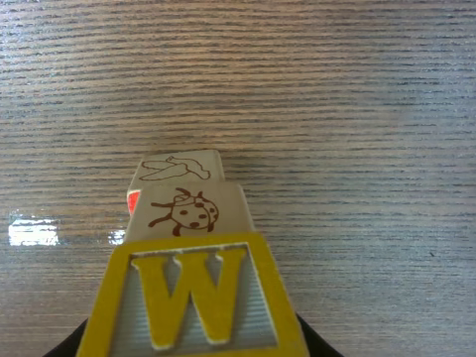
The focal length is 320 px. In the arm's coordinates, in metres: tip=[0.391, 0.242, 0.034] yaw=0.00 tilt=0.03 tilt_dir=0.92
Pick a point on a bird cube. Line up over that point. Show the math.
Bird cube: at (189, 167)
Spot straight below the gripper: (194, 220)
Gap right in the image ≈ -0.002 m
Gap up in the image ≈ 0.030 m
Image right, in the arm's axes = (cos(yaw), sin(yaw)) = (cos(0.00), sin(0.00)) = (1.000, 0.000)
Image up, in the arm's axes = (-sin(yaw), cos(yaw)) = (0.000, 1.000)
Move = gap right * image right + gap up * image up = -0.002 * (1.000, 0.000) + 0.030 * (0.000, 1.000) = (-0.002, 0.030) m
Target = tip + move = (0.391, 0.242) + (-0.002, 0.030) = (0.389, 0.272) m
Length of the move = sqrt((-0.002)^2 + 0.030^2) = 0.030 m
Lined up to begin with (within 0.02 m)? 0.030 >= 0.02, so no
